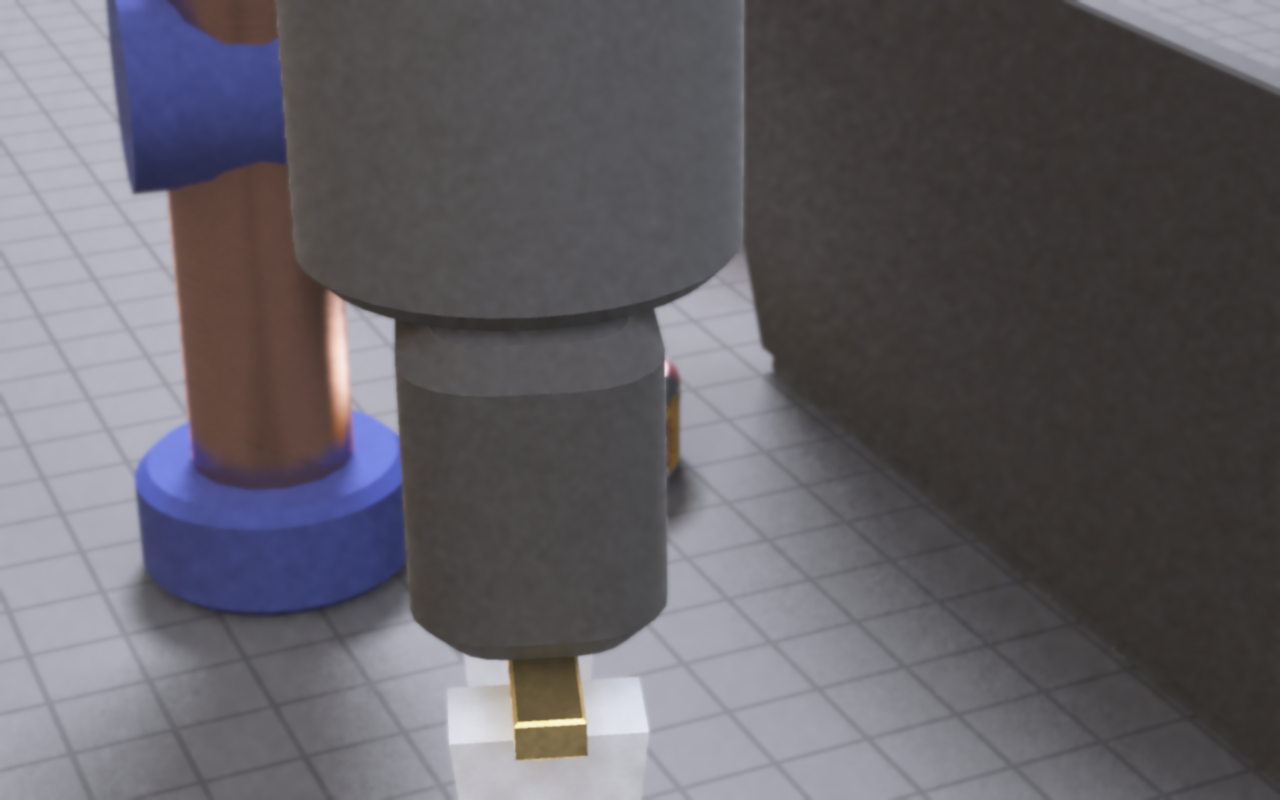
camera proximity the surface at (158,378) vs the surface at (837,97) - The surface at (837,97).
distance camera to the surface at (383,323) - 903 mm.
z offset the surface at (1205,652) from the surface at (505,413) - 318 mm.
the surface at (1015,602) depth - 708 mm.
